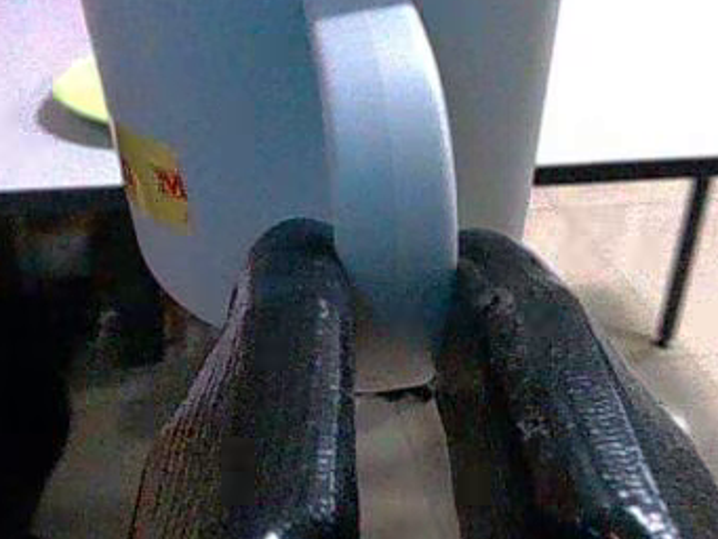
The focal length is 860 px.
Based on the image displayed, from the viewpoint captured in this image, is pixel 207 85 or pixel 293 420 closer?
pixel 293 420

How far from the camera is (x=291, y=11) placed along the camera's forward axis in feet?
0.322

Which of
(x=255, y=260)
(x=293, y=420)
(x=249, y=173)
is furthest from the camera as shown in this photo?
(x=249, y=173)

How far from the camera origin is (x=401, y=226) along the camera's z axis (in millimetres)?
86

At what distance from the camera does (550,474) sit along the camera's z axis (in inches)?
2.40

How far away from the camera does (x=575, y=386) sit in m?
0.067

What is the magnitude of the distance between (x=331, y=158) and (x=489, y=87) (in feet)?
0.132

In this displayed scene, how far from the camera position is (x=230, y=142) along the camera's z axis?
4.54 inches

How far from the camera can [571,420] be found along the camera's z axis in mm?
64

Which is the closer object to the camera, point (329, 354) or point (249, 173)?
point (329, 354)

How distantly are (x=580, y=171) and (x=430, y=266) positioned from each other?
43.4 centimetres

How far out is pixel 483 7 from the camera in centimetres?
10.6

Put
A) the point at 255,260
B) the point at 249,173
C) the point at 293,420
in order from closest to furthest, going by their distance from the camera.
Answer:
the point at 293,420 < the point at 255,260 < the point at 249,173

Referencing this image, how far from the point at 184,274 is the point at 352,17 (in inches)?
2.63

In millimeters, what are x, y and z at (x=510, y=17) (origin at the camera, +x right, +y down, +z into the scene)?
(20, -33, 112)

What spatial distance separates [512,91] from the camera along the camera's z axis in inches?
4.88

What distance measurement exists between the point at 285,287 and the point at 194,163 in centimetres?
4.8

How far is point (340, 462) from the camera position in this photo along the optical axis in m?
0.062

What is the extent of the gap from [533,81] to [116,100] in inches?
2.53

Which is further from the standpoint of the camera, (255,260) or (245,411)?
(255,260)

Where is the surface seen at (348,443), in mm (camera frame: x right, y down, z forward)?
(-1, 13, 65)

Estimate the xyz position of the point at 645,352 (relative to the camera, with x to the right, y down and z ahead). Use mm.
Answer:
(456, 131, 1395)
